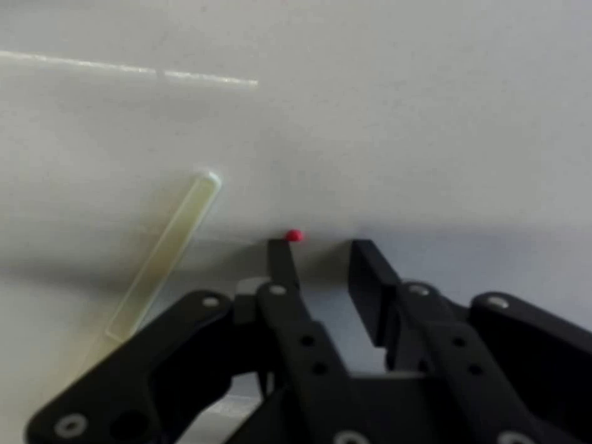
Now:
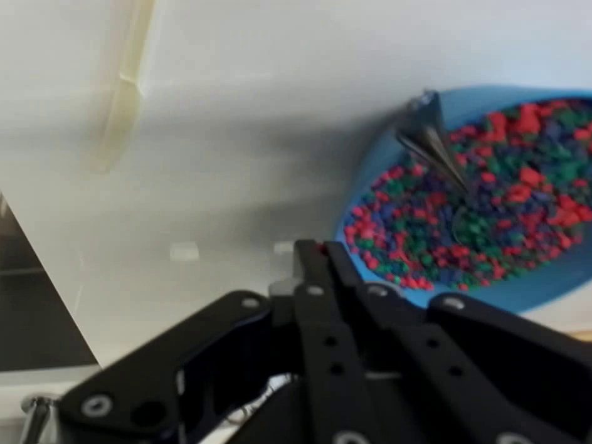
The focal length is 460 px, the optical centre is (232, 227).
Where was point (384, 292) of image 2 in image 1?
on the gripper
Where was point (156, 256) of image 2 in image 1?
out of view
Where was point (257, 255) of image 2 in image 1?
out of view
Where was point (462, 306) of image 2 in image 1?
on the gripper
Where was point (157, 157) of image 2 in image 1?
hidden
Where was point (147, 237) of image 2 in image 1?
out of view
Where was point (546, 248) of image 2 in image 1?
out of view
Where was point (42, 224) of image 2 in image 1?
out of view
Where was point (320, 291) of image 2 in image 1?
on the gripper
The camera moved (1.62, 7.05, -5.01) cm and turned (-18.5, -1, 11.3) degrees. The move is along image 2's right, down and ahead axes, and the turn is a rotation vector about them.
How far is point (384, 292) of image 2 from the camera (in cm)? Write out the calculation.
Match in image 1: it moves with the camera, so can't triangulate
Depth by eye ≈ 12.5 cm
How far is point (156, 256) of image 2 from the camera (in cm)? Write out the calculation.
Match in image 1: out of view, so can't triangulate
Depth by eye ≈ 34.4 cm
